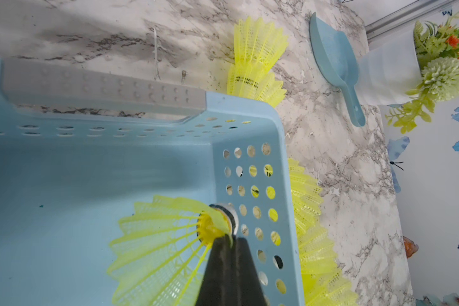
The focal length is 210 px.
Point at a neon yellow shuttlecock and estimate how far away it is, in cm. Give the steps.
Position in the image: (259, 41)
Opposite edges: (234, 37), (285, 50)
Apparent size = √((285 - 234)² + (50 - 37)²) = 53 px
Physical size ≈ 5.8 cm
Depth = focal length × physical size / apparent size = 210 × 5.8 / 53 = 23.0 cm
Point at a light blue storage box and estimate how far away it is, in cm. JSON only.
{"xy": [32, 182], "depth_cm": 12.7}
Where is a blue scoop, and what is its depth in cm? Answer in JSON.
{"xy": [339, 53], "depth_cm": 43.9}
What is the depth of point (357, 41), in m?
0.53
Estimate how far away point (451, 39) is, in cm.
34.8
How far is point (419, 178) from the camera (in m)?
0.53
